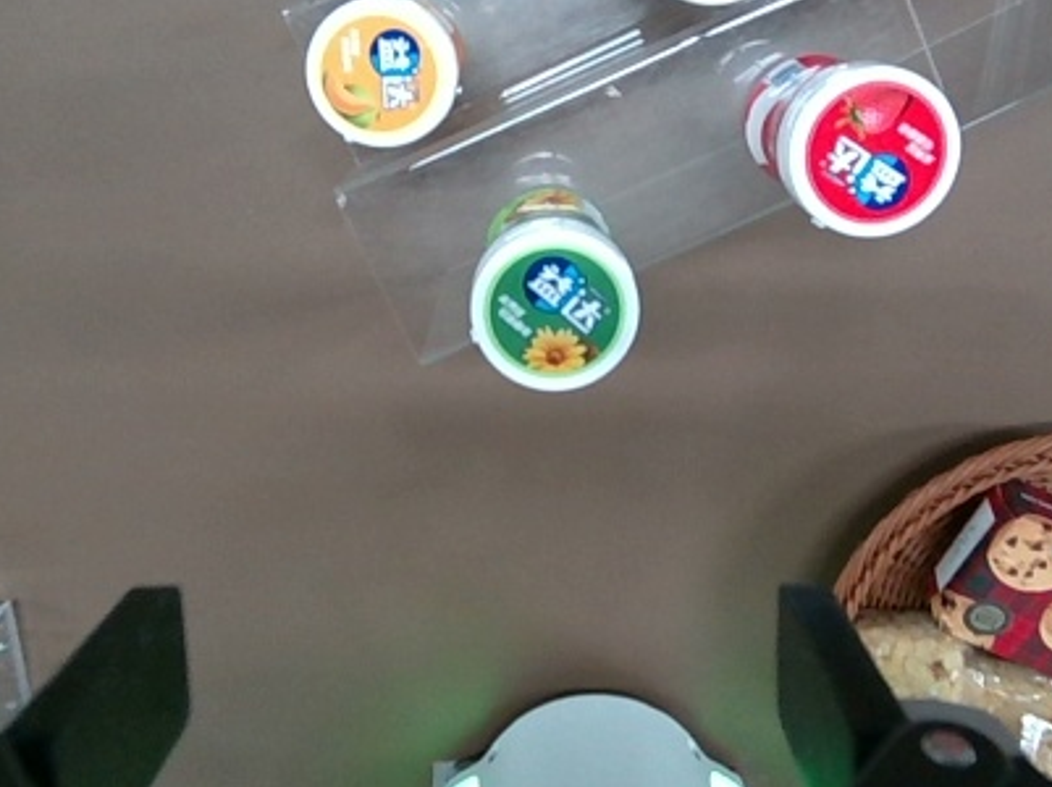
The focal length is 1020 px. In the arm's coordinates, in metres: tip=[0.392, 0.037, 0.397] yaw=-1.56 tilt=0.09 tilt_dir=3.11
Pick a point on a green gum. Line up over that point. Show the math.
Green gum: pixel (554, 308)
Where the gripper would land: (527, 295)
Gap right in the picture ≈ 0.009 m
Gap up in the picture ≈ -0.005 m
Picture right, in the arm's axes = (cos(yaw), sin(yaw)) = (cos(-1.56), sin(-1.56)) = (0.011, -1.000)
Picture up, in the arm's axes = (-sin(yaw), cos(yaw)) = (1.000, 0.011)
Move = gap right × picture right + gap up × picture up = 0.009 × (0.011, -1.000) + (-0.005) × (1.000, 0.011) = (-0.005, -0.009) m
New position = tip + move = (0.392, 0.037) + (-0.005, -0.009) = (0.387, 0.028) m
Distance to move = √((-0.005)² + (-0.009)²) = 0.010 m
Lined up before the move (within 0.02 m)? 0.010 < 0.02, so yes
